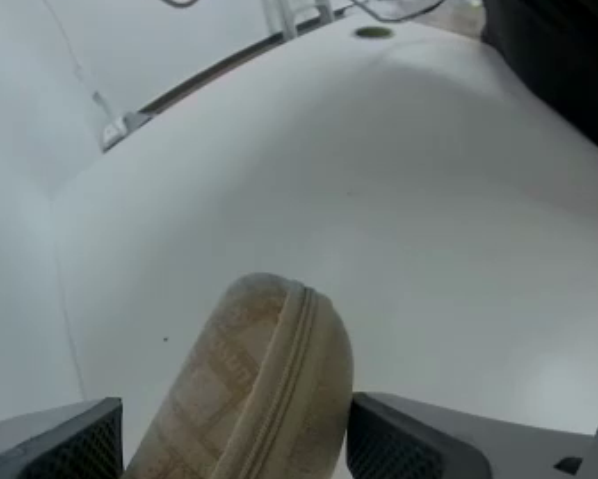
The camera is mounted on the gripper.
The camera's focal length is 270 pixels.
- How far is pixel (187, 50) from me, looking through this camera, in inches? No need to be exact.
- 87 in
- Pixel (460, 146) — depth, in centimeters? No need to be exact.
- 27 cm
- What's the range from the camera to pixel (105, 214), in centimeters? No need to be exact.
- 27 cm
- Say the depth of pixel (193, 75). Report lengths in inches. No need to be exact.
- 99 in
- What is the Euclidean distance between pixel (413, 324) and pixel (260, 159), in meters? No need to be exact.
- 0.21 m
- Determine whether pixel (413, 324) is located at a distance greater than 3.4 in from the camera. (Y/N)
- Y
